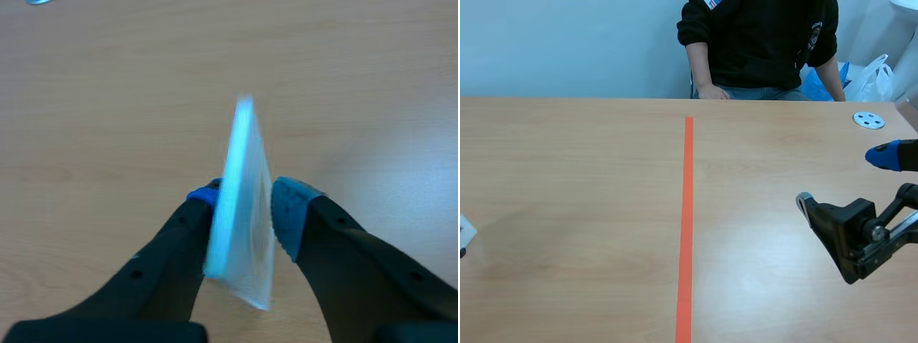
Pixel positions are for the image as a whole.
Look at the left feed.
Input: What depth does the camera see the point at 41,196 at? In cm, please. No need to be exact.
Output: 23
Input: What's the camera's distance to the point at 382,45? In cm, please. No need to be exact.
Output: 24
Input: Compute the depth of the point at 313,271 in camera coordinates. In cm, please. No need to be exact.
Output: 11
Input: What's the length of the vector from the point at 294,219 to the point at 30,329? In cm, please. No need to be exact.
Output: 10
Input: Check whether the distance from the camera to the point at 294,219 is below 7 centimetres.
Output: no
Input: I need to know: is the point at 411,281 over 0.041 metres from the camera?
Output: yes
